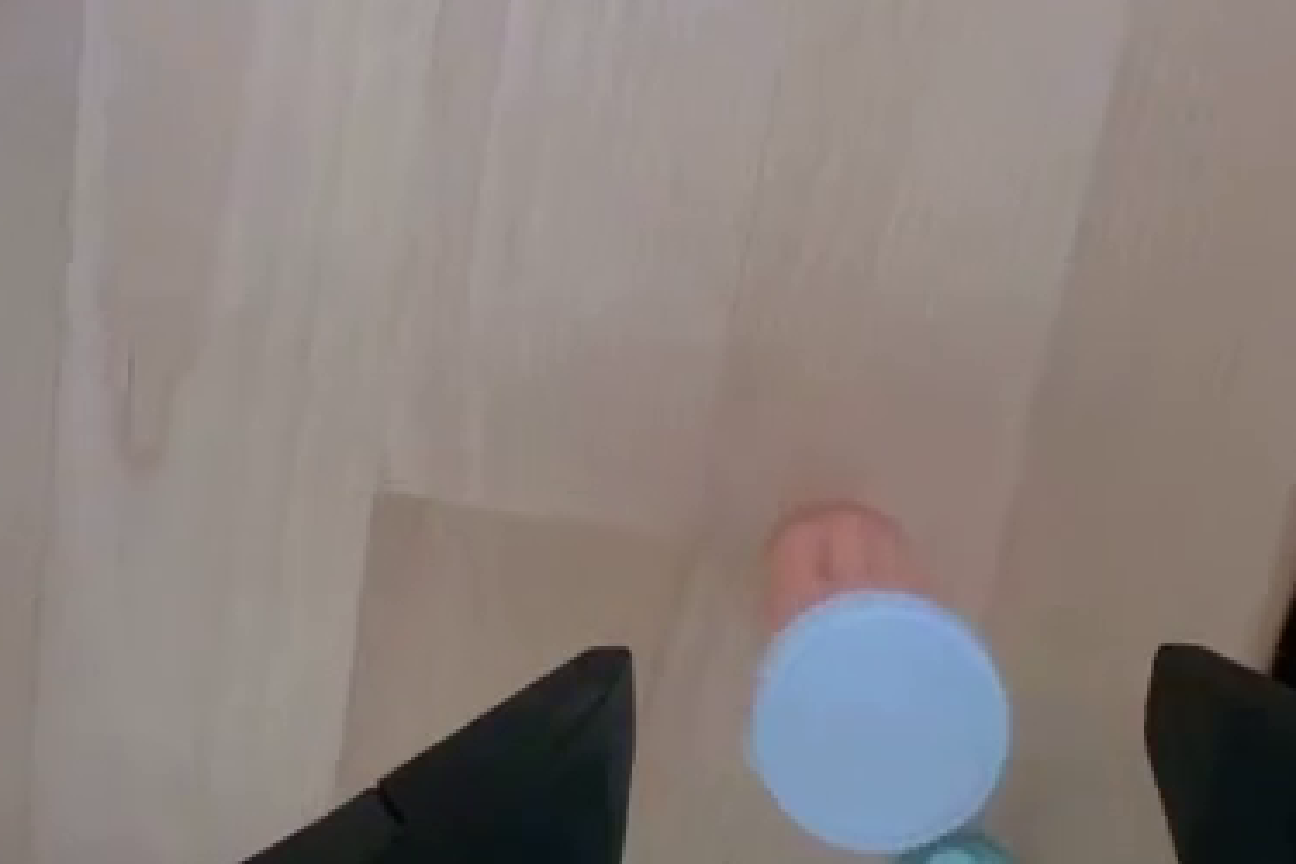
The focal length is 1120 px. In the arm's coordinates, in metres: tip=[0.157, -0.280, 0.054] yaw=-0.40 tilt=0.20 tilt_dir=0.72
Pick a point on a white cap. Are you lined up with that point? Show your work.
White cap: pixel (883, 703)
Where the gripper would land: (883, 702)
Error right in the image ≈ 0.000 m
Error up in the image ≈ 0.000 m
Image right, in the arm's axes = (cos(yaw), sin(yaw)) = (cos(-0.40), sin(-0.40)) = (0.921, -0.389)
Image up, in the arm's axes = (-sin(yaw), cos(yaw)) = (0.389, 0.921)
Move = error right * image right + error up * image up = 0.000 * (0.921, -0.389) + 0.000 * (0.389, 0.921) = (0.000, 0.000) m
New position = tip + move = (0.157, -0.280) + (0.000, 0.000) = (0.157, -0.280) m
Length of the move = sqrt(0.000^2 + 0.000^2) = 0.000 m
Lined up (within 0.02 m)? 0.000 < 0.02, so yes
